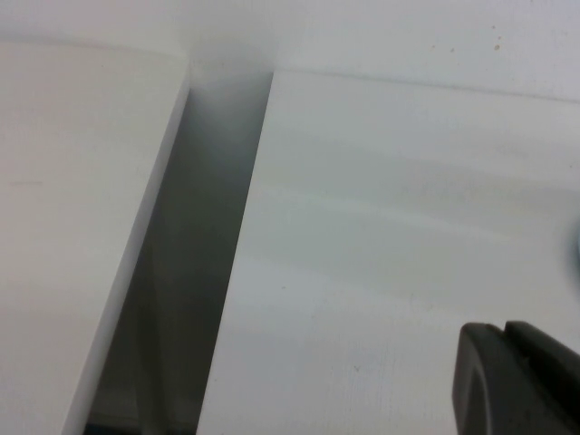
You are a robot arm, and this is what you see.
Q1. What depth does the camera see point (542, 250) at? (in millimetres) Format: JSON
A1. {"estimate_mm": 380}

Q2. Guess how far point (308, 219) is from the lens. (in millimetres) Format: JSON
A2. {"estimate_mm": 385}

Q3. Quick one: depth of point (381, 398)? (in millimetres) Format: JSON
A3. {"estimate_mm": 281}

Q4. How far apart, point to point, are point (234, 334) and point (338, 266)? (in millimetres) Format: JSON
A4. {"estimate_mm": 86}

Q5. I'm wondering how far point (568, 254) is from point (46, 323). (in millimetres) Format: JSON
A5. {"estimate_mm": 335}

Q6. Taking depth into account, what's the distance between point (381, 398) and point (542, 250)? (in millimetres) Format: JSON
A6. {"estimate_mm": 177}

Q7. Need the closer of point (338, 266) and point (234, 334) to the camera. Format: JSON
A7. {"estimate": "point (234, 334)"}

